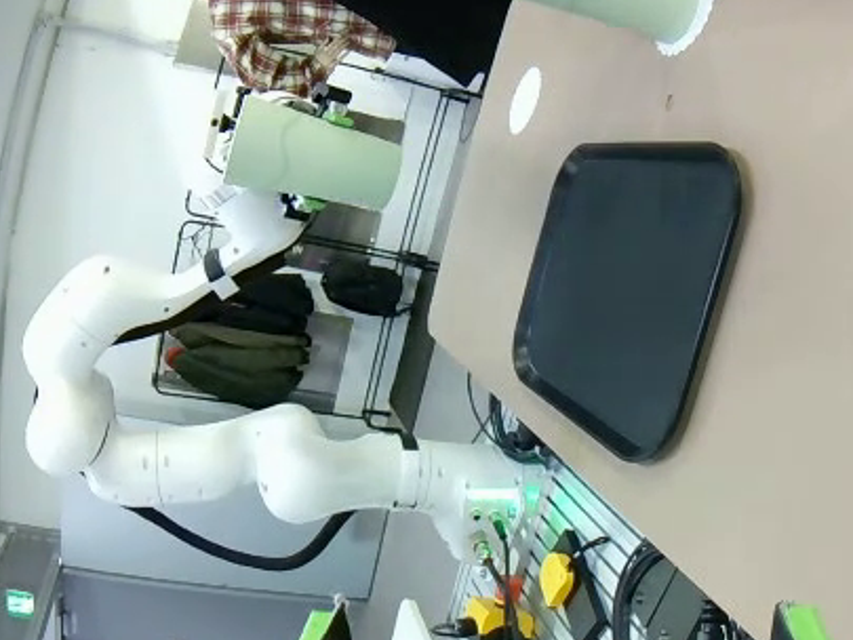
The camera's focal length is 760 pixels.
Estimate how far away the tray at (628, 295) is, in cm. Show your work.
Actual span ≈ 26.4 cm
Edges: (588, 431), (665, 145)
Span in pixels = sqrt((665 - 588)^2 + (431 - 145)^2) = 296 px
Distance = focal length * actual span / span in pixels = 760 * 26.4 / 296 = 67.8 cm
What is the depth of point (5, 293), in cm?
356.8
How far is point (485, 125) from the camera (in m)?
1.117
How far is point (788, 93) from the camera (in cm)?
49.9
